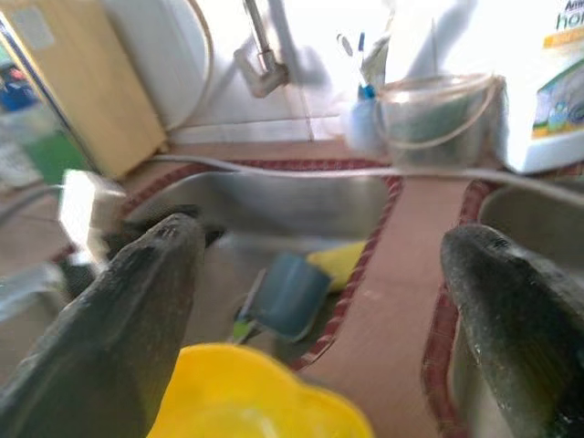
In terms of depth, which comes first from the camera: the bowl at pixel (247, 393) or the surface at (515, 35)?
1. the bowl at pixel (247, 393)
2. the surface at (515, 35)
-> 1
Distance from camera to the surface at (527, 161) minus distance to the surface at (569, 366): what is it?
1. 297 mm
2. 106 mm
3. 177 mm
-> 1
hey which is further back, the surface at (409, 40) or the surface at (278, 156)
1. the surface at (278, 156)
2. the surface at (409, 40)
-> 1
How far into the scene is the surface at (431, 165), counting from the camera?
1. 389 mm
2. 556 mm
-> 1
So how far away from us is the surface at (110, 77) in this picture?
1. 77 mm
2. 300 mm
3. 595 mm
4. 152 mm
-> 3
